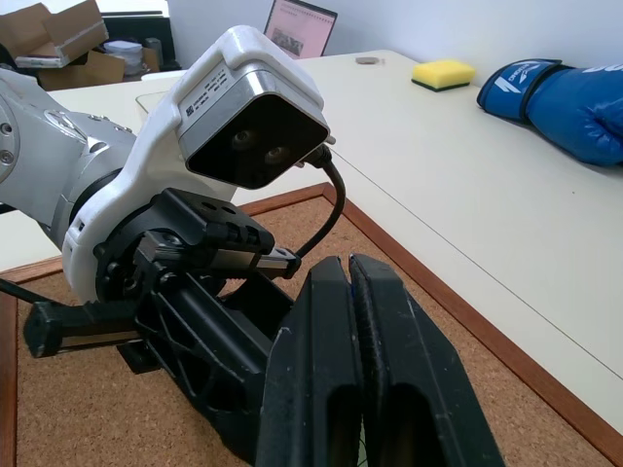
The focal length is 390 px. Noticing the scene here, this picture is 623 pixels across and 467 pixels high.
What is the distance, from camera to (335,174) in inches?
7.52

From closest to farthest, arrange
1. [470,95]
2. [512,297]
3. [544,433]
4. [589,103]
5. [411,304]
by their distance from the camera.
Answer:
1. [411,304]
2. [544,433]
3. [512,297]
4. [589,103]
5. [470,95]

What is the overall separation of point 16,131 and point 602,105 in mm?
551

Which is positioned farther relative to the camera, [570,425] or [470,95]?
[470,95]

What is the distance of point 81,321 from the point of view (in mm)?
102

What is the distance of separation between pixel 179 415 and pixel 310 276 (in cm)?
16.5

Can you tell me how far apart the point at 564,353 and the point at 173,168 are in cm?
27.4

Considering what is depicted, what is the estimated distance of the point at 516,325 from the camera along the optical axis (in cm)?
27.6

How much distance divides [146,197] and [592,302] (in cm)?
32.7

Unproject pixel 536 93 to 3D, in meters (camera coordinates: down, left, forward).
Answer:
(-0.198, -0.320, 0.528)

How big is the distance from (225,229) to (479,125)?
1.756 ft

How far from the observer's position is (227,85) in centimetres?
11.3

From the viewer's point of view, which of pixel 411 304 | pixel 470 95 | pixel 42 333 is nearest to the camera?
pixel 411 304

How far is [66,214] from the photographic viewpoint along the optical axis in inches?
6.12

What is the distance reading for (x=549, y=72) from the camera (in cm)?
53.2

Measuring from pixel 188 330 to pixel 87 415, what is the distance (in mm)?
145

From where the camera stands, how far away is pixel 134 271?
0.124 meters

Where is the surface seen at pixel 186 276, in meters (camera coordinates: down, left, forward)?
(0.013, 0.037, 0.117)

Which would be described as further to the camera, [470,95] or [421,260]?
[470,95]

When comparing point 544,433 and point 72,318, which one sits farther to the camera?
point 544,433

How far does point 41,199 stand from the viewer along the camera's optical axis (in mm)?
159

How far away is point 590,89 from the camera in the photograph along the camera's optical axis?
0.456 meters

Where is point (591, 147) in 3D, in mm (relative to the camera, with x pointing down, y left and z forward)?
(-105, -338, 450)
